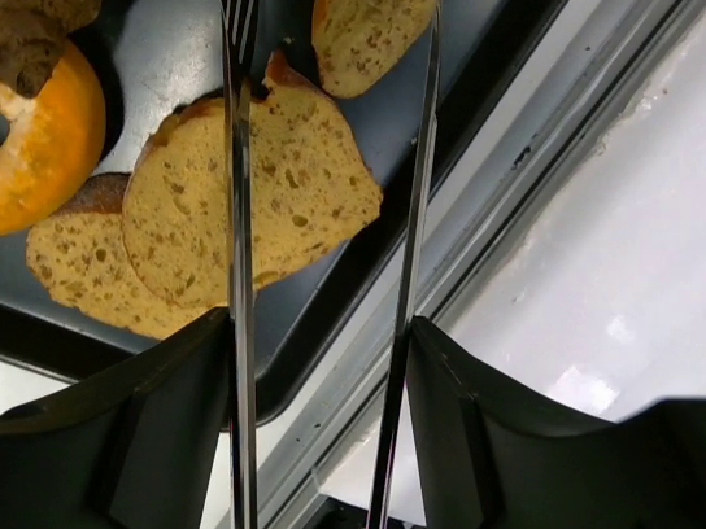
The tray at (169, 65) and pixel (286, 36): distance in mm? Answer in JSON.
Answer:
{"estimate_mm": 54}
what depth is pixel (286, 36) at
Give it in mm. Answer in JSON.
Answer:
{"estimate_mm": 226}
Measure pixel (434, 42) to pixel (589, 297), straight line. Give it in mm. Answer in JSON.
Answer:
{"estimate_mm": 182}
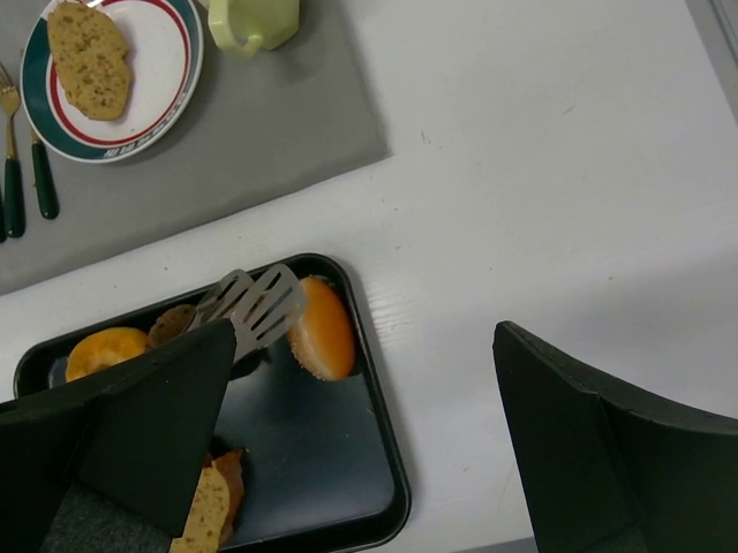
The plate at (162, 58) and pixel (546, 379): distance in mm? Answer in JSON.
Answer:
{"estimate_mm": 480}
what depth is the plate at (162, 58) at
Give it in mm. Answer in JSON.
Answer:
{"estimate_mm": 437}
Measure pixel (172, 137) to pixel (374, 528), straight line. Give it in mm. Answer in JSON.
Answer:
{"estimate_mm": 394}
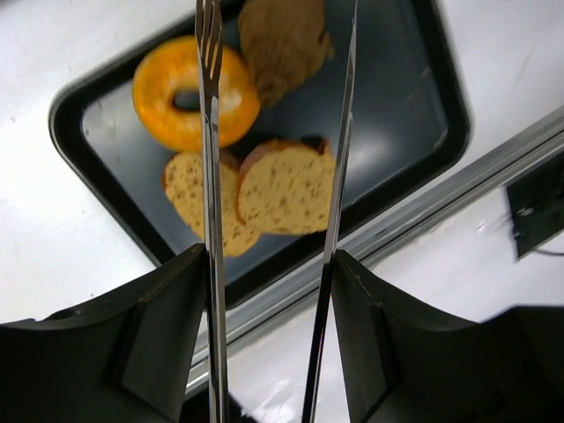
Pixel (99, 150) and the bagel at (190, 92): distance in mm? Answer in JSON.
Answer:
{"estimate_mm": 91}
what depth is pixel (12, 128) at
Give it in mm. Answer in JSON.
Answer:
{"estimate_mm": 268}
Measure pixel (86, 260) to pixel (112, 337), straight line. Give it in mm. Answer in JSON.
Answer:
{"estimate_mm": 290}
